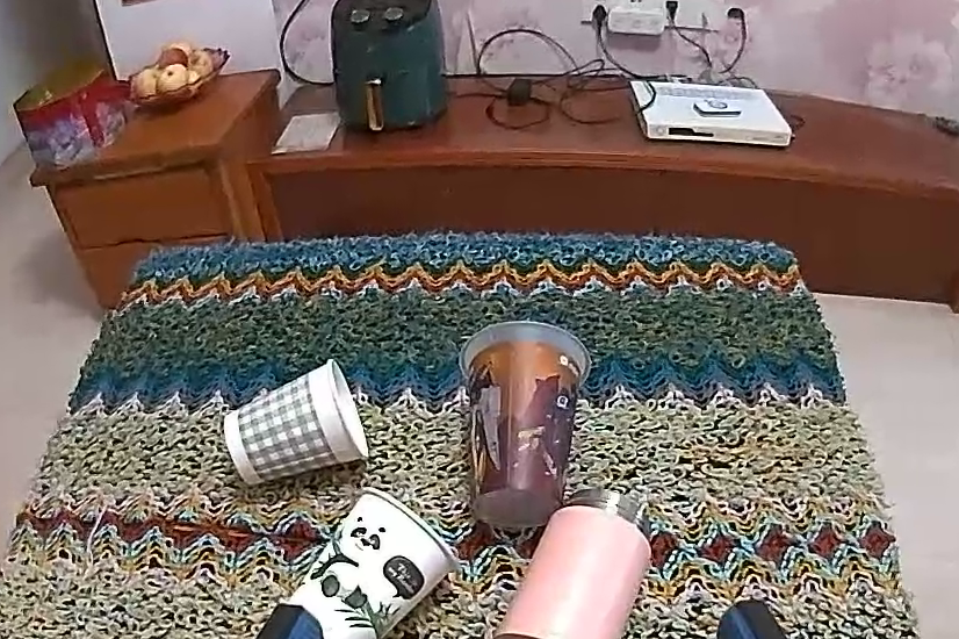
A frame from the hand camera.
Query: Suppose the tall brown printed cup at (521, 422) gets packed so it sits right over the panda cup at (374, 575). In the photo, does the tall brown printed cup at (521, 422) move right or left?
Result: left
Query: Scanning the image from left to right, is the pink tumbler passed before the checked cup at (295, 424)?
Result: no
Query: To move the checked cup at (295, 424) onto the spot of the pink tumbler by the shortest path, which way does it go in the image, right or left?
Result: right
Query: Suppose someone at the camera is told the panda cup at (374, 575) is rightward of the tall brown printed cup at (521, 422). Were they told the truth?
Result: no
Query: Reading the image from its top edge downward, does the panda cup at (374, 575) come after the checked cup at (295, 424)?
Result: yes
